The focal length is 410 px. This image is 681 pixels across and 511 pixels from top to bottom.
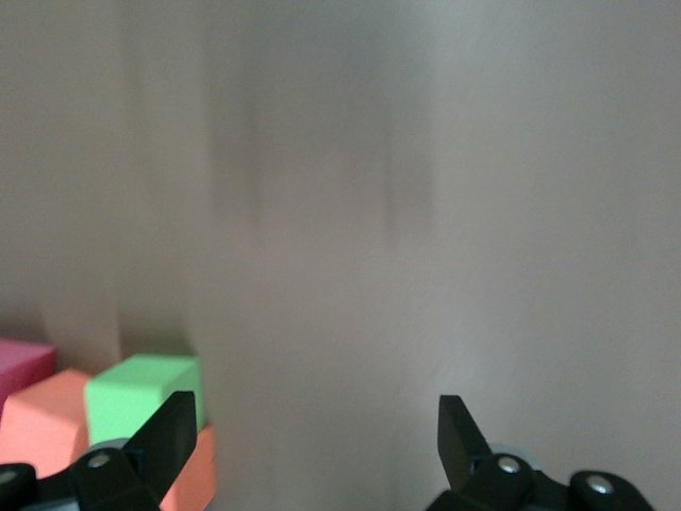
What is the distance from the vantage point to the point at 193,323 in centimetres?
33.7

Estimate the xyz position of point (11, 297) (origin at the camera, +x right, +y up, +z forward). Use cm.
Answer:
(-29.3, -3.3, 36.0)

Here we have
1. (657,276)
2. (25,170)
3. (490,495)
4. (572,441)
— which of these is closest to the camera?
(490,495)

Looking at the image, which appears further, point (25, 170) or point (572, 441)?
point (25, 170)

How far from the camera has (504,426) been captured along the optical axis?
30.8 cm

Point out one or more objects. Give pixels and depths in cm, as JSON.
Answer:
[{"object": "green block", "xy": [145, 394], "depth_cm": 28.8}]

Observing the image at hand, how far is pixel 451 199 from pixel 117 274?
27.6 cm

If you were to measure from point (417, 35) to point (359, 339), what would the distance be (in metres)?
0.22

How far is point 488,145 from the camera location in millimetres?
288

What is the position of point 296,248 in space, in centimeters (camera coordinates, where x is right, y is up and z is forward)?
(-3.6, 0.9, 31.7)

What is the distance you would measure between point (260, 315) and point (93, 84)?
22.8 cm

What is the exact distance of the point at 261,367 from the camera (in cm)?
33.2

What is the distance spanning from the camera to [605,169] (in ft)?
0.92

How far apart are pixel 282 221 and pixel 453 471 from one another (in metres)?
0.23

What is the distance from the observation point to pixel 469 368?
1.009ft

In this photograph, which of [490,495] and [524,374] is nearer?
[490,495]

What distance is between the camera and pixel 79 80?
1.076 feet

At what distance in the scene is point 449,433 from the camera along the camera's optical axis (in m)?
0.14
